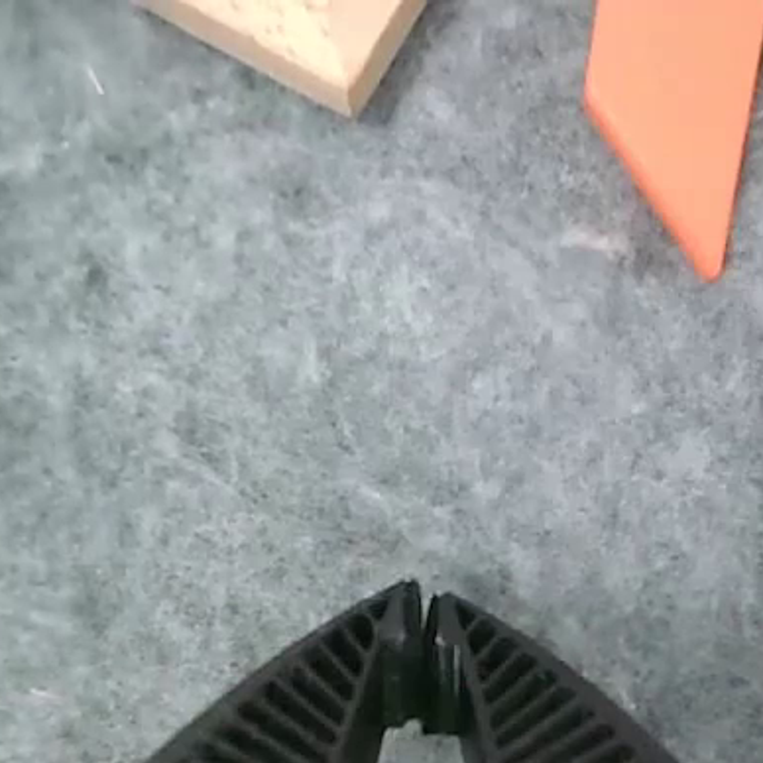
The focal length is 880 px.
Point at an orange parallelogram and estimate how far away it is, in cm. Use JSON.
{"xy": [681, 101], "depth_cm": 15.8}
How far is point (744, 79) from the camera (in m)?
0.159
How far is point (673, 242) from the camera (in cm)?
16.3
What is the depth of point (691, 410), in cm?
16.2
